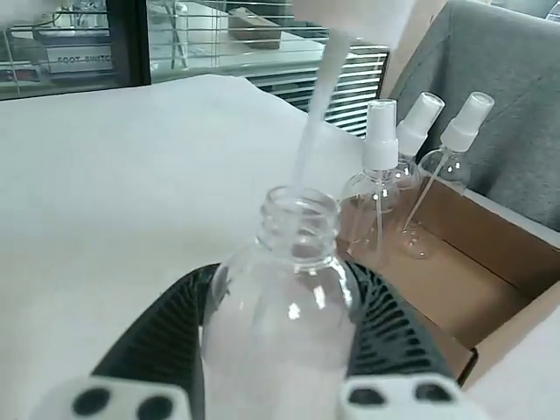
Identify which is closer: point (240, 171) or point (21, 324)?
point (21, 324)

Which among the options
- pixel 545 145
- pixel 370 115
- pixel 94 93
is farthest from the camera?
pixel 94 93

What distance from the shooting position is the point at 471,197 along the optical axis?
50.3 centimetres

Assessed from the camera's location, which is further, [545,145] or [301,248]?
[545,145]

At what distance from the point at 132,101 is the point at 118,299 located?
39.4 centimetres

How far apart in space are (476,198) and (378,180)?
0.277 m

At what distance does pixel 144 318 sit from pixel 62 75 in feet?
2.180

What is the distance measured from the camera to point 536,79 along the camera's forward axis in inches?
16.63

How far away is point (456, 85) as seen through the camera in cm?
50.2

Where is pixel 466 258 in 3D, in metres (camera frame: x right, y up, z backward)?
(0.176, -0.047, -0.388)

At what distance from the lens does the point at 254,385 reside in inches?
4.29

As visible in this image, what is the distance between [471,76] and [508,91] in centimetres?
5.1

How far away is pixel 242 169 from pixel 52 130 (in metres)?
0.235

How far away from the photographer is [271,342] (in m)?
0.105

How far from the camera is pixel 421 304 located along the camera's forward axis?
1.086 feet

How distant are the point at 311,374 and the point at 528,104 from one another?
0.445 metres

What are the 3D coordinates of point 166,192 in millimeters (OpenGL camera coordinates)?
(-126, 19, -411)

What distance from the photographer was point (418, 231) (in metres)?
0.394

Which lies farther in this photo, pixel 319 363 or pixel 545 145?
pixel 545 145

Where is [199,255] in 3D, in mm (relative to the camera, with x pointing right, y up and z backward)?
(-76, -39, -339)

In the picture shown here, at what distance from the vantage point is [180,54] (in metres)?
0.746

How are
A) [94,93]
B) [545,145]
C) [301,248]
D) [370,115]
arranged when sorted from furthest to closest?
[94,93] > [545,145] > [370,115] > [301,248]

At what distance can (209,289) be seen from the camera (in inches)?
4.52
